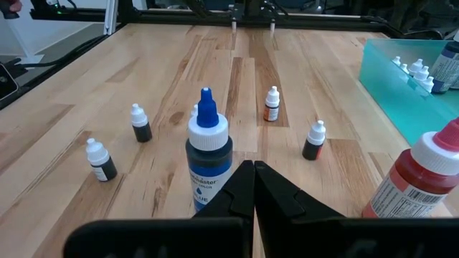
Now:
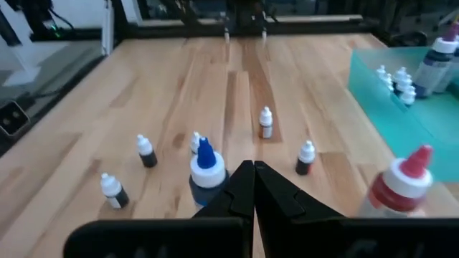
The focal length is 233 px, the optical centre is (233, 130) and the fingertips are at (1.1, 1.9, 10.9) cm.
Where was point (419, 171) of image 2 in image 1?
[457, 143]
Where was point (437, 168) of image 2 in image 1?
out of view
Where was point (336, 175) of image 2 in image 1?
[346, 162]
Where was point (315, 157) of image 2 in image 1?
[325, 141]
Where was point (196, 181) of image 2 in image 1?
[193, 143]
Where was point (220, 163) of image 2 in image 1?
[223, 123]
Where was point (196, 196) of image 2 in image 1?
[193, 163]
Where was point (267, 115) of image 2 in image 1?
[275, 95]
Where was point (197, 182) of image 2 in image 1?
[195, 144]
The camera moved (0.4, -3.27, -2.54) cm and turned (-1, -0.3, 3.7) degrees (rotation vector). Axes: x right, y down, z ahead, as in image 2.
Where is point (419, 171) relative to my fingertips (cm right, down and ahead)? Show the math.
Same point in image 1: (457, 143)
Lens distortion: small
Without the rotation = (457, 143) rotated by (1, 0.3, -3.7) degrees = (460, 124)
Parallax in y = 124 - 171 = -47 px
Pixels from centre = 124 - 130 = -6 px
Depth = (focal length · move down - pixels from centre · move ahead) / parallax = (233 · (-3.27) - (-6) · (-2.54)) / (-47) = (-761.91 - 15.24) / (-47) = -777.15 / (-47) = 16.5 cm
Right of the camera ≈ 13.4 cm
Down from the camera ≈ 3.0 cm
From the fingertips = (right, down, depth) - fingertips = (13.4, 3.0, 16.5) - (1.1, 1.9, 10.9) = (12.3, 1.1, 5.6) cm
Between the fingers? no
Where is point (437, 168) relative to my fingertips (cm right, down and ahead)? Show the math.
Same point in image 1: out of view, so can't triangulate
Depth ≈ 25.7 cm
Right of the camera ≈ 22.8 cm
Down from the camera ≈ 4.3 cm
From the fingertips = (right, down, depth) - fingertips = (22.8, 4.3, 25.7) - (1.1, 1.9, 10.9) = (21.7, 2.4, 14.8) cm
Between the fingers? no
